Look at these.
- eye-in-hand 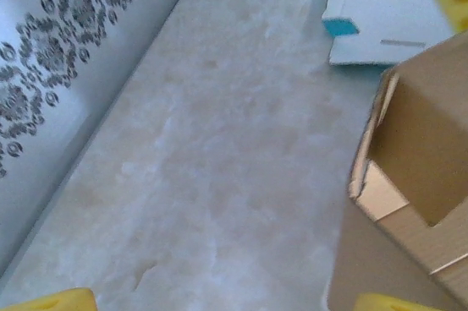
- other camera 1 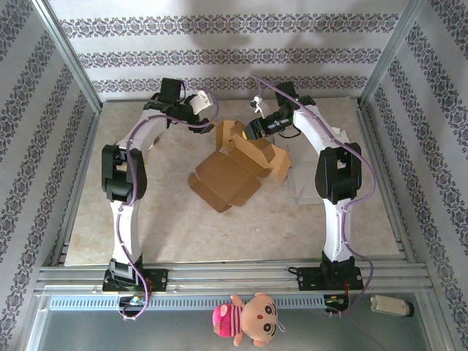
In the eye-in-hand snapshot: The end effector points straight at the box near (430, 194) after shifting 0.079 m right and 0.014 m up.
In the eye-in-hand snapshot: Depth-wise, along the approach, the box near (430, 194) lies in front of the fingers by 0.043 m.
